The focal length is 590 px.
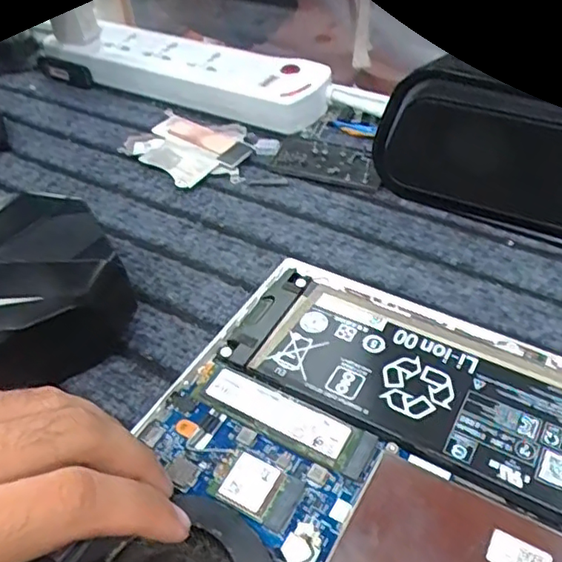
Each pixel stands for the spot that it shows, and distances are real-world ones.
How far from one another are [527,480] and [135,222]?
272 millimetres

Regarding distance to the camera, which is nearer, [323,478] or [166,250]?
[323,478]

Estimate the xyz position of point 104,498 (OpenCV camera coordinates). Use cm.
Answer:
(-5.1, 6.3, 17.2)

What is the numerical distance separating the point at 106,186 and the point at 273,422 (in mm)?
236

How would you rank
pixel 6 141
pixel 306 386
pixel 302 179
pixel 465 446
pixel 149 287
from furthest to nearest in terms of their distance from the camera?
pixel 6 141 → pixel 302 179 → pixel 149 287 → pixel 306 386 → pixel 465 446

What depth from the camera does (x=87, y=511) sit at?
167 millimetres

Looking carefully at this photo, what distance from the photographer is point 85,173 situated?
1.387 ft

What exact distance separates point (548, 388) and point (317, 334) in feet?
0.347

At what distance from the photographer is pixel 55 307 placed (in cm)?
27.7

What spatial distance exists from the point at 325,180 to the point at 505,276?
138mm

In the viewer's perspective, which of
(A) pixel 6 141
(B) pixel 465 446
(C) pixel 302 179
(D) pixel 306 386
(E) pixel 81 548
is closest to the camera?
(E) pixel 81 548

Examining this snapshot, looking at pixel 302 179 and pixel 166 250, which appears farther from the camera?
pixel 302 179

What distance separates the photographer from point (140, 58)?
49.0 cm

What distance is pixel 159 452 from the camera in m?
0.250

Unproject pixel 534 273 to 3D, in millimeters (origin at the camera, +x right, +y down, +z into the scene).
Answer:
(144, -4, 335)

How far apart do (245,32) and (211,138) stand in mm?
282

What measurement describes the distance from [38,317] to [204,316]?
9.1 centimetres

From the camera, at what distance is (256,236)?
0.371 metres

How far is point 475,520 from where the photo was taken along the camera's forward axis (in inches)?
8.58

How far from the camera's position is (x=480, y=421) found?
0.814ft

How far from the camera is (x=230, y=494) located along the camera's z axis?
23.2cm

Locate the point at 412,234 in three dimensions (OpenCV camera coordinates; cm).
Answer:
(8.0, -2.8, 36.1)

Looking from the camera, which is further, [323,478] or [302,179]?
[302,179]
